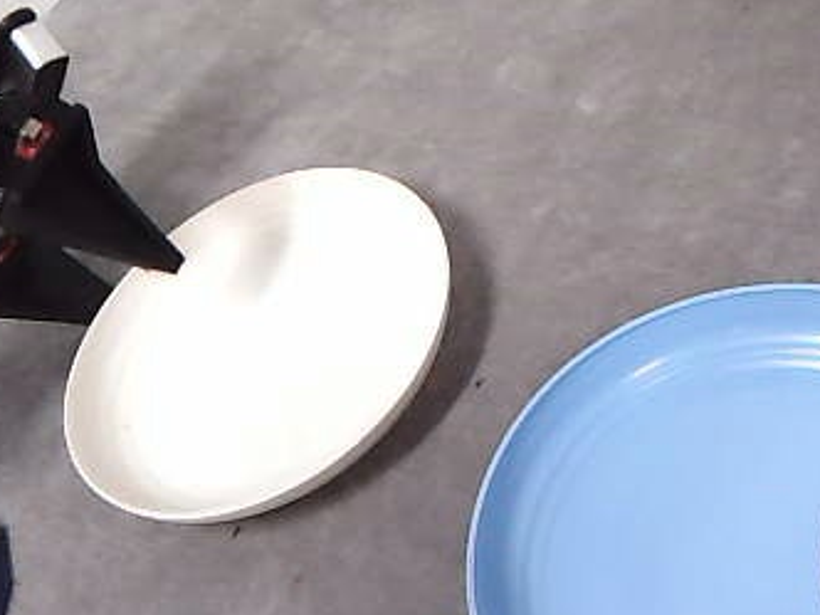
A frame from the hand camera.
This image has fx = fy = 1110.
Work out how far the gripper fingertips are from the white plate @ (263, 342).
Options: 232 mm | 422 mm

422 mm

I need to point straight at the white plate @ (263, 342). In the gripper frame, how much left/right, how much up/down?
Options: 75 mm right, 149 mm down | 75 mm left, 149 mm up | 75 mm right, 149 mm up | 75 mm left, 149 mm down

75 mm left, 149 mm down

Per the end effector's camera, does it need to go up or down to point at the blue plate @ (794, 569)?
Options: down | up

down

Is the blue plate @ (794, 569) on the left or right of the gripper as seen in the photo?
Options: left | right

right

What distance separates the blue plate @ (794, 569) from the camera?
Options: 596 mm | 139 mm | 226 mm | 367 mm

367 mm

